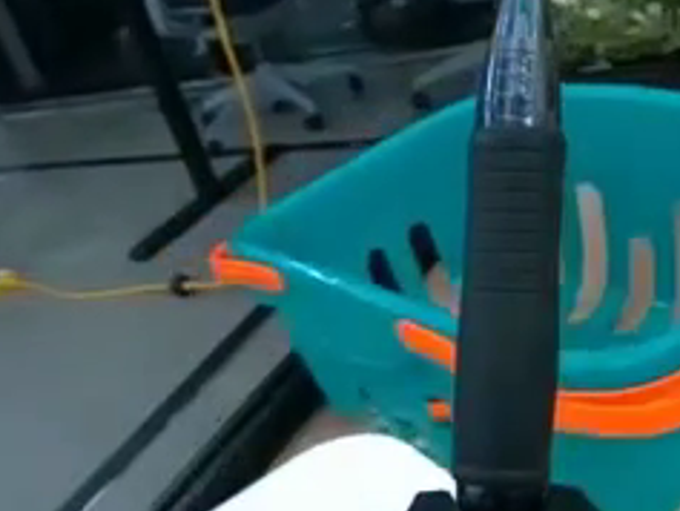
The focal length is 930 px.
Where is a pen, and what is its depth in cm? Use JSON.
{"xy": [512, 193], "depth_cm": 9.9}
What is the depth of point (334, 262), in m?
0.430
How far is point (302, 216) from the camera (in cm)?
40.7
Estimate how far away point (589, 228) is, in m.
0.435
